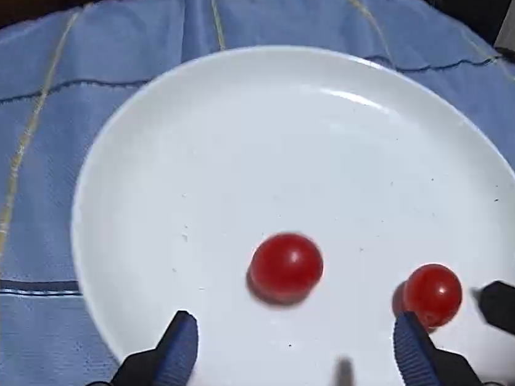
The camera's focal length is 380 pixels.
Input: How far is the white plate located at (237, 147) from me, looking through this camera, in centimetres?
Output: 22.4 centimetres
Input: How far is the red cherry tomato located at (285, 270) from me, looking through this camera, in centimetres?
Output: 16.1 centimetres
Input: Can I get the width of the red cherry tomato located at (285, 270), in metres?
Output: 0.031 metres
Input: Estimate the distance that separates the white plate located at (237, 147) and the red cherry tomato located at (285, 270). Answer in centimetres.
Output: 9.6 centimetres
